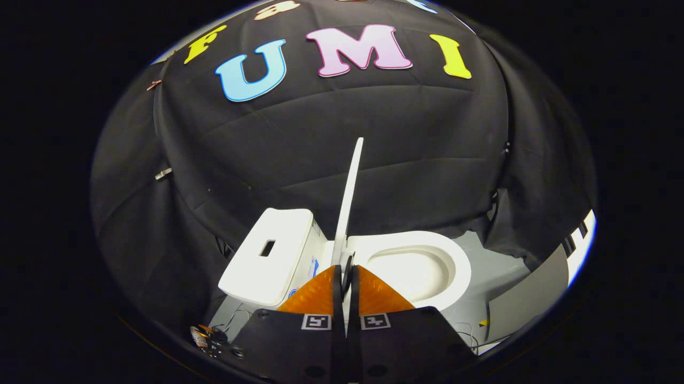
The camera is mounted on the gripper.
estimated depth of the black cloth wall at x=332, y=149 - 0.70m
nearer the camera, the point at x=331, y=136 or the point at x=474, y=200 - the point at x=331, y=136
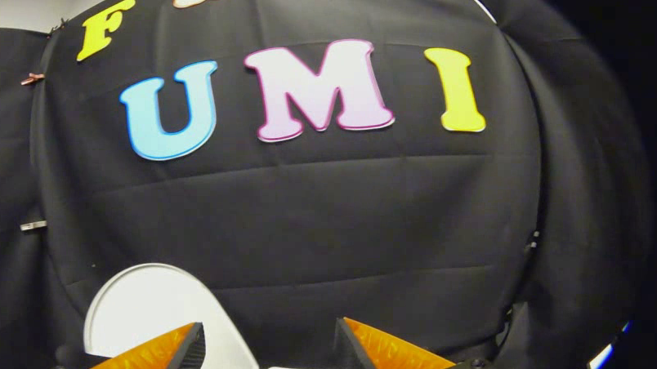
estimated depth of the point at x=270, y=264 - 0.74m
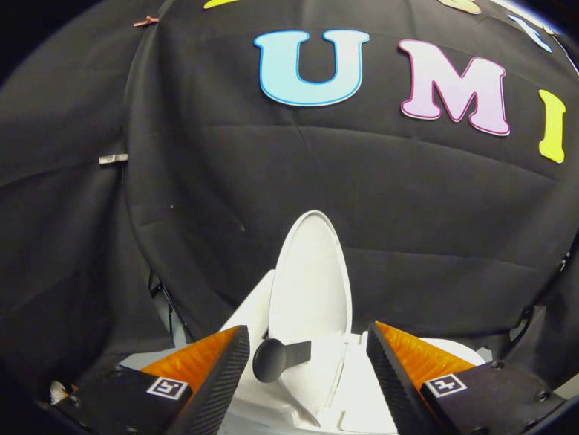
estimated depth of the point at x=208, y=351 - 0.11m
